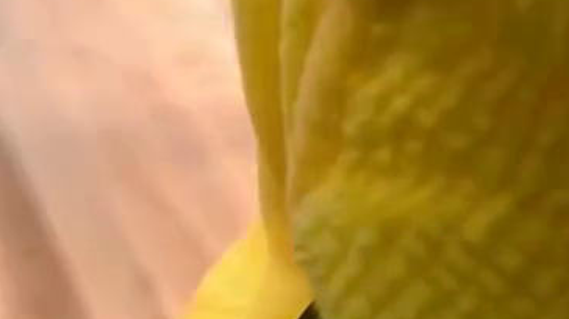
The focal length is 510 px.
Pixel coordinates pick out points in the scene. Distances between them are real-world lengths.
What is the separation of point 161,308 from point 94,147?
0.479ft

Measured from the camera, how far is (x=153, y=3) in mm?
527

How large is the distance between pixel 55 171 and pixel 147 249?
0.317 feet

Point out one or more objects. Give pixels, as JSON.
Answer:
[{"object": "bunched cloth", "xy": [526, 149]}]

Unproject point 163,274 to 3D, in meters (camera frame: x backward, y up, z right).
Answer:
(-0.360, -0.081, -0.084)

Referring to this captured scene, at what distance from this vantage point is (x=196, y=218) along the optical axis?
390 millimetres

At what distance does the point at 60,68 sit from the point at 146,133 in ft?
0.331

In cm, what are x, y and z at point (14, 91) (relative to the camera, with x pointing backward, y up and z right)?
(-43.7, 5.4, -21.7)

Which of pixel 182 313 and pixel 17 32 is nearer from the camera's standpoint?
pixel 182 313

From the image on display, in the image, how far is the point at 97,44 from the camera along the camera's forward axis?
48.2 centimetres

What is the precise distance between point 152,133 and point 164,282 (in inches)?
5.22

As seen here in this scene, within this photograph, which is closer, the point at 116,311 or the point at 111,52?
the point at 116,311

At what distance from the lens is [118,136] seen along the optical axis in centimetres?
42.5

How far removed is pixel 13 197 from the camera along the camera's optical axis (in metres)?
0.381

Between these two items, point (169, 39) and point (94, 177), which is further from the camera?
point (169, 39)

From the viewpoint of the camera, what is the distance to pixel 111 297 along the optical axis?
1.134 feet

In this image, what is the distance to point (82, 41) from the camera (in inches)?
18.98

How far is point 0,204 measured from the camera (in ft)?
1.236
